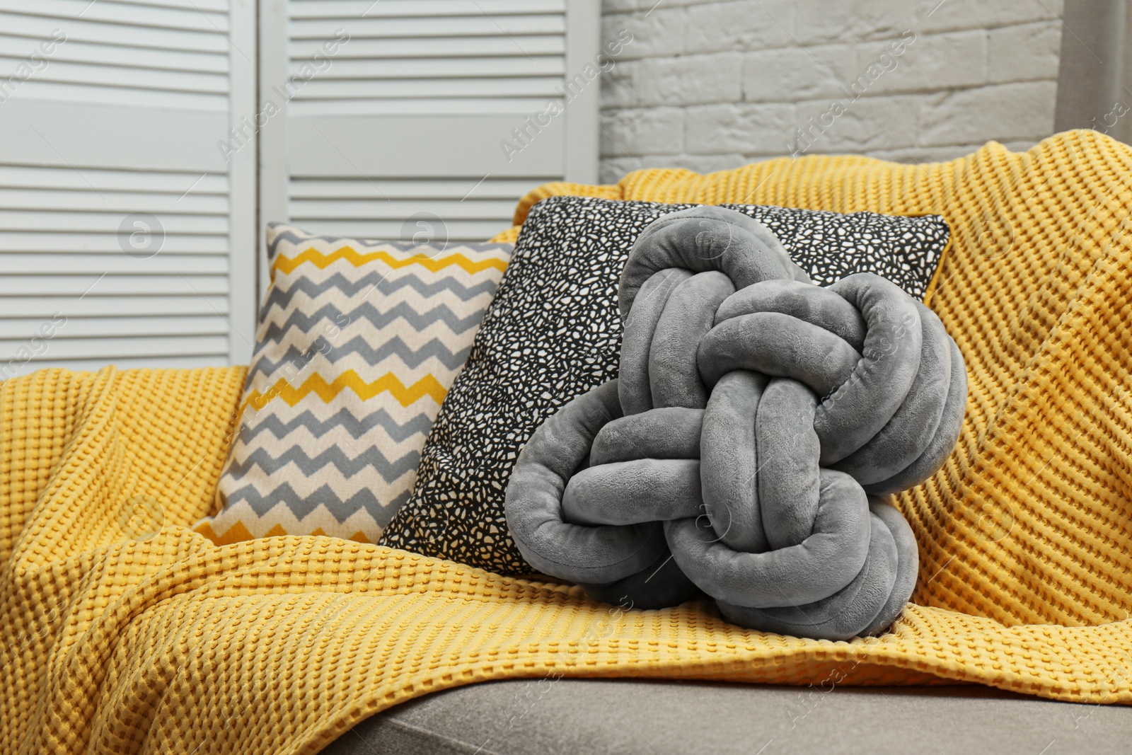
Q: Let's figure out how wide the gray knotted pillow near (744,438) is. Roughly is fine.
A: 0.4 metres.
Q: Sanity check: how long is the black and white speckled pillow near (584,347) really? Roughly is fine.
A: 0.6 metres.
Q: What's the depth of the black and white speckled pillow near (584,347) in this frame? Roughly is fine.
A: 1.3 metres.
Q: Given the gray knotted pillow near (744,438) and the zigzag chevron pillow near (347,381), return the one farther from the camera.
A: The zigzag chevron pillow.
